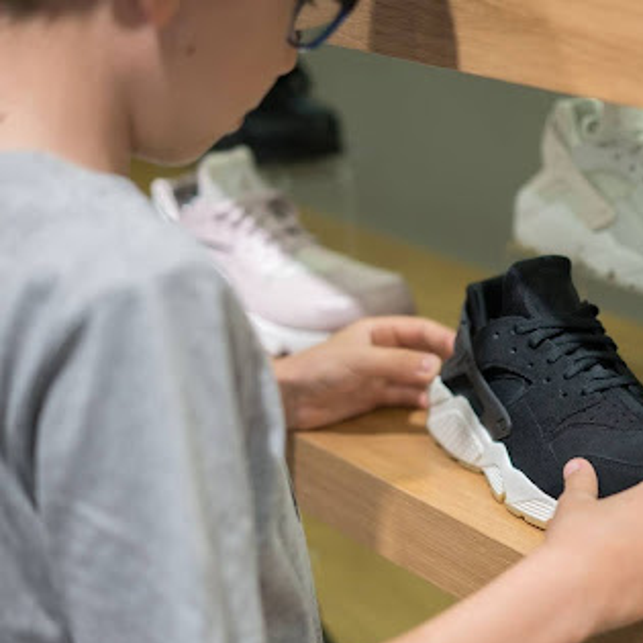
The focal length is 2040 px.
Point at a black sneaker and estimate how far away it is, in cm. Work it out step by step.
Pixel: (548, 394)
Endpoints: (462, 313), (637, 482)
Size in pixels = √((637 - 462)² + (482 - 313)²) = 243 px
True size ≈ 16.7 cm
Depth = focal length · true size / size in pixels = 2040 · 16.7 / 243 = 140.2 cm
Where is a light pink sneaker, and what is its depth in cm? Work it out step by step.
Pixel: (256, 254)
Endpoints: (190, 176), (323, 339)
Size in pixels = √((323 - 190)² + (339 - 176)²) = 210 px
True size ≈ 18.2 cm
Depth = focal length · true size / size in pixels = 2040 · 18.2 / 210 = 176.8 cm
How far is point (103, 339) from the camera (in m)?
1.050
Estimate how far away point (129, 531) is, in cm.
106.2
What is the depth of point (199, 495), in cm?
106.5
